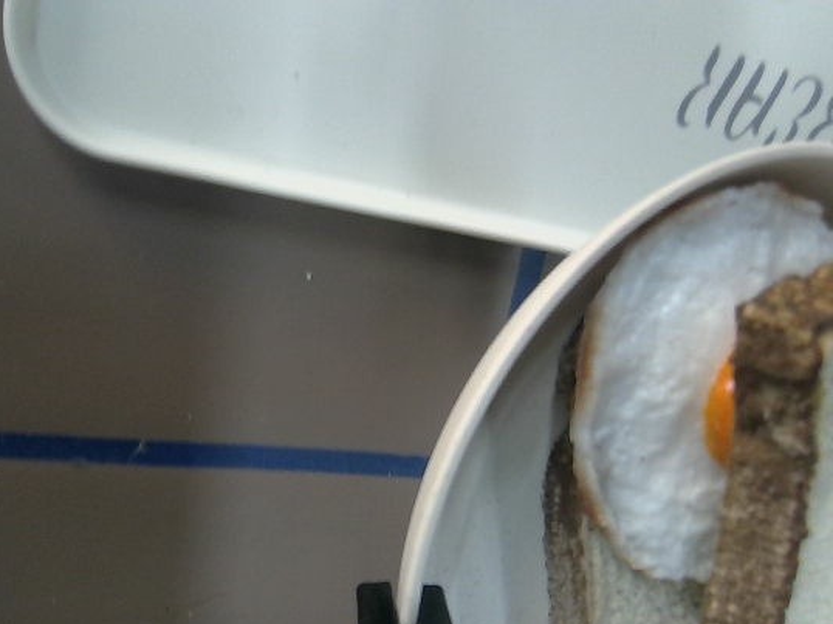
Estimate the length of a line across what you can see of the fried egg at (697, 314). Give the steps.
True size ≈ 8.3 cm
Endpoints: (610, 541), (748, 186)
Apparent size = √((748 − 610)² + (541 − 186)²) = 381 px
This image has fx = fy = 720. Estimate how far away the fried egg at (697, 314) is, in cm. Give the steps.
Depth = focal length × true size ÷ apparent size = 720 × 8.3 ÷ 381 = 15.7 cm
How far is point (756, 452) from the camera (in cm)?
15.5
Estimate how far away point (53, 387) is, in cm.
25.2
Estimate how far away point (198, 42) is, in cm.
23.0
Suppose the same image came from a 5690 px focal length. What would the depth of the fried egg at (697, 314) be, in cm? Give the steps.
Depth = focal length × true size ÷ apparent size = 5690 × 8.3 ÷ 381 = 124.0 cm
